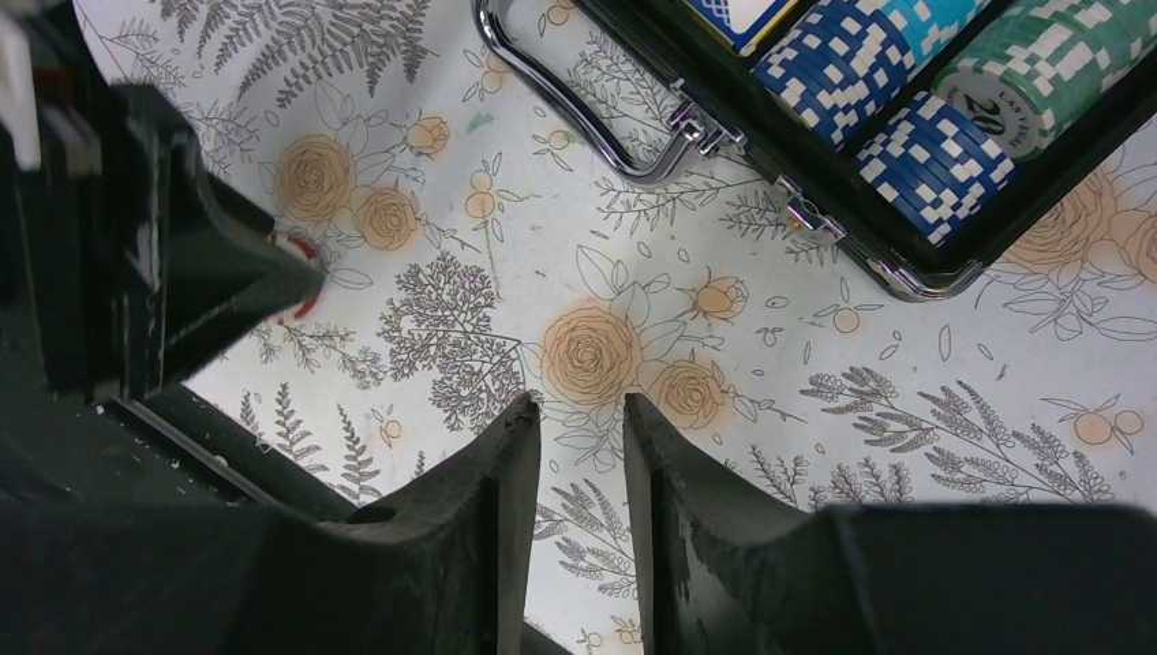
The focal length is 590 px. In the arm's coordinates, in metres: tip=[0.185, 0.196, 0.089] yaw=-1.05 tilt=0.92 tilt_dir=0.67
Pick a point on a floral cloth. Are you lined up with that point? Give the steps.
Floral cloth: pixel (528, 276)
Spot straight below the gripper: (627, 387)
Error right in the image ≈ -0.040 m
Error up in the image ≈ 0.045 m
Image right, in the arm's axes = (cos(yaw), sin(yaw)) = (cos(-1.05), sin(-1.05)) = (0.498, -0.867)
Image up, in the arm's axes = (-sin(yaw), cos(yaw)) = (0.867, 0.498)
Move = error right · image right + error up · image up = -0.040 · (0.498, -0.867) + 0.045 · (0.867, 0.498) = (0.019, 0.057) m
Target = tip + move = (0.185, 0.196) + (0.019, 0.057) = (0.204, 0.253) m
Length of the move = √(0.019² + 0.057²) = 0.060 m
Lined up (within 0.02 m)? 0.060 ≥ 0.02, so no
